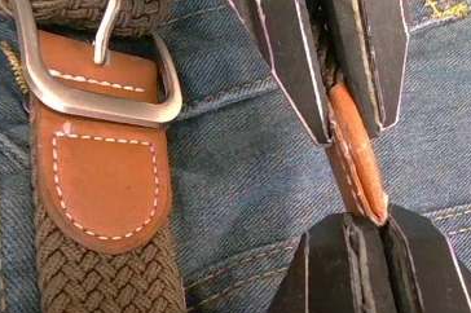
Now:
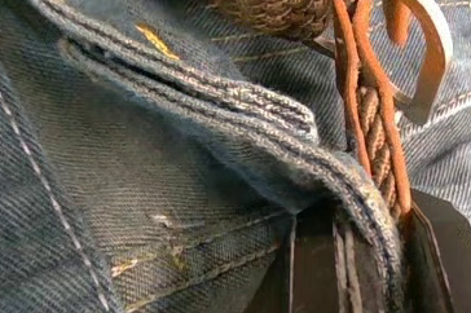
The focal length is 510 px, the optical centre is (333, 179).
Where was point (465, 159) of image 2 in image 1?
hidden
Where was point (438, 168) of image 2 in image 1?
hidden
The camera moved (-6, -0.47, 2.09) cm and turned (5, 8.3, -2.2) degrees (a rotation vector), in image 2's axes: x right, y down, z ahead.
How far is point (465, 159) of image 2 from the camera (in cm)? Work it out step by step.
Match in image 1: hidden, so can't triangulate
Depth by eye ≈ 14.7 cm
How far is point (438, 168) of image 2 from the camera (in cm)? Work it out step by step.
Match in image 1: hidden, so can't triangulate
Depth by eye ≈ 14.0 cm
